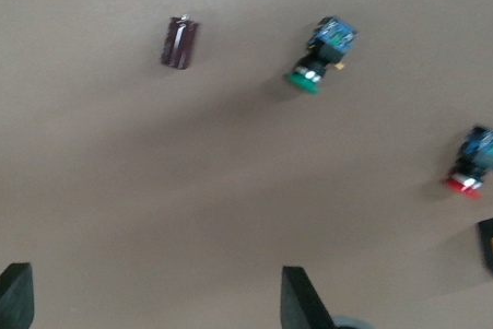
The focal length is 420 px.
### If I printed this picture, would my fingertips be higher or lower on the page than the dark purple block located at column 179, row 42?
lower

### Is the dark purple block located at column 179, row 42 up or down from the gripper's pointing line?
up

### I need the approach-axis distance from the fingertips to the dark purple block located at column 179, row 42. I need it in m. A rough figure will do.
0.29 meters

